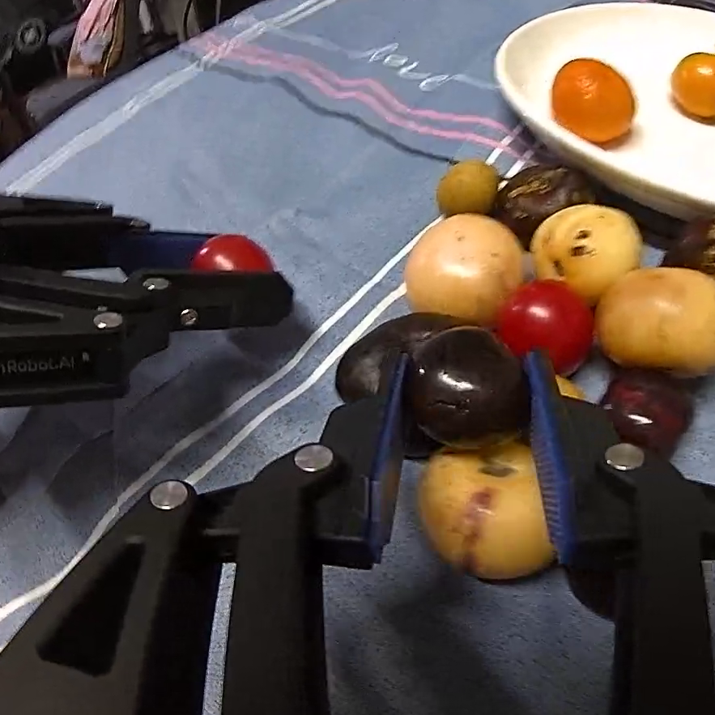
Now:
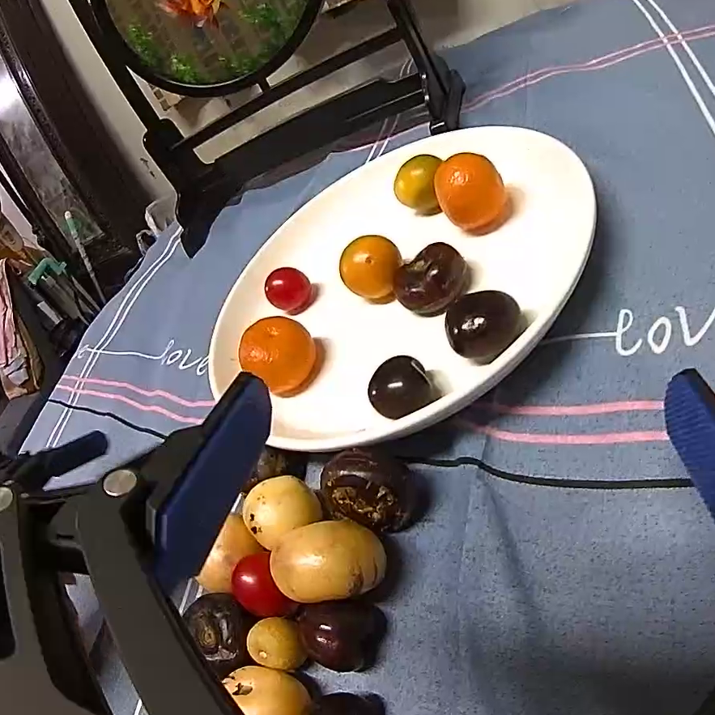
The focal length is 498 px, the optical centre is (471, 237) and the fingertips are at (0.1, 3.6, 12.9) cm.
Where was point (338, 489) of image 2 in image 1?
out of view
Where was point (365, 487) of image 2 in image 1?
out of view
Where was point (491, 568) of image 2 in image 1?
out of view
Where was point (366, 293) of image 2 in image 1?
[691, 104]
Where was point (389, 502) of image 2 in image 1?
out of view
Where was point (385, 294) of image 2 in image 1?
[711, 115]
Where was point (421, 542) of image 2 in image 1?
out of view
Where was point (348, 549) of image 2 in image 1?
out of view
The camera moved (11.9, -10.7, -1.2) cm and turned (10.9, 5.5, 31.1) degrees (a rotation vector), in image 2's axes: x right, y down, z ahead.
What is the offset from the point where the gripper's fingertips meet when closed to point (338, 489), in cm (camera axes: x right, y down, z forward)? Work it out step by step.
Match in image 1: out of view, so can't triangulate
Depth by eye ≈ 17.2 cm
Right of the camera ≈ -5.2 cm
Down from the camera ≈ 9.9 cm
From the fingertips = (right, down, depth) - fingertips = (-5.2, 9.9, 17.2) - (0.1, 3.6, 12.9) = (-5.3, 6.3, 4.3) cm
Between the fingers? no
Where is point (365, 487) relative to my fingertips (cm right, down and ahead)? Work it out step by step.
Match in image 1: out of view, so can't triangulate
Depth by eye ≈ 17.1 cm
Right of the camera ≈ -4.1 cm
Down from the camera ≈ 9.6 cm
From the fingertips = (right, down, depth) - fingertips = (-4.1, 9.6, 17.1) - (0.1, 3.6, 12.9) = (-4.2, 6.0, 4.2) cm
Between the fingers? no
